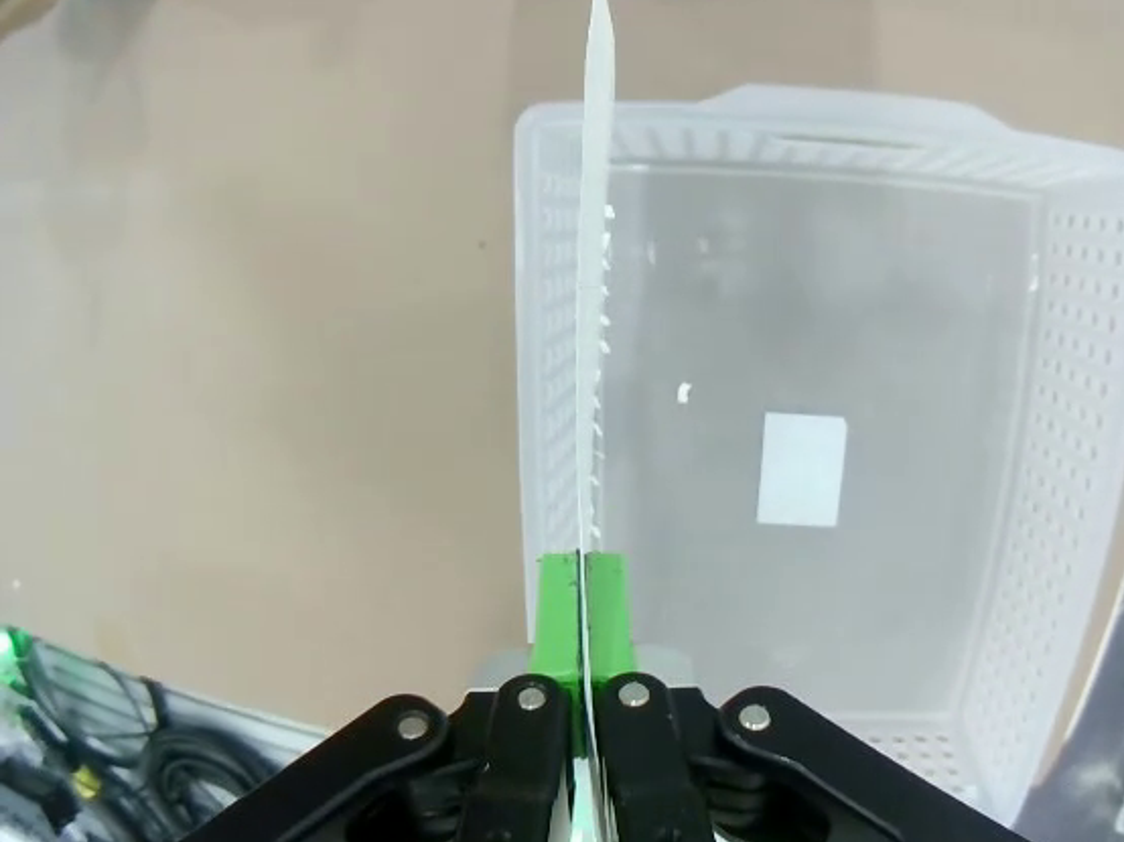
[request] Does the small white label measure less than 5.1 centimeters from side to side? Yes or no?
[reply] yes
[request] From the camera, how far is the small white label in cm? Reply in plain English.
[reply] I'd say 30.9 centimeters.
